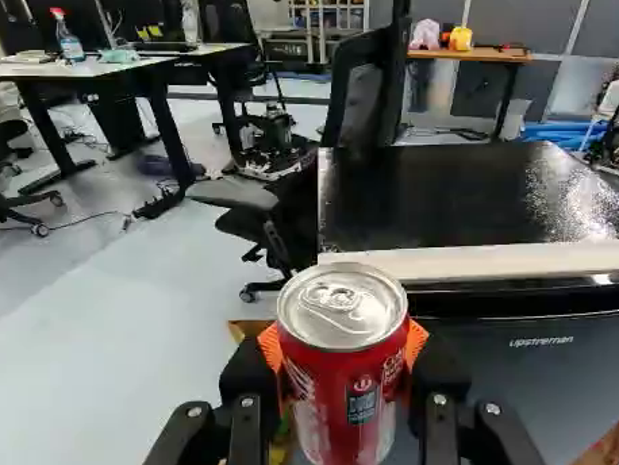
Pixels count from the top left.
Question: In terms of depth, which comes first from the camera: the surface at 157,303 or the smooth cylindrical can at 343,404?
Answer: The smooth cylindrical can at 343,404.

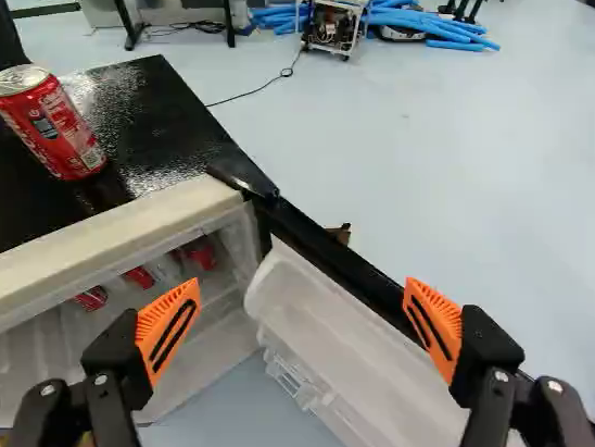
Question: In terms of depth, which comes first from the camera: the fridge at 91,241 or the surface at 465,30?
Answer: The fridge at 91,241.

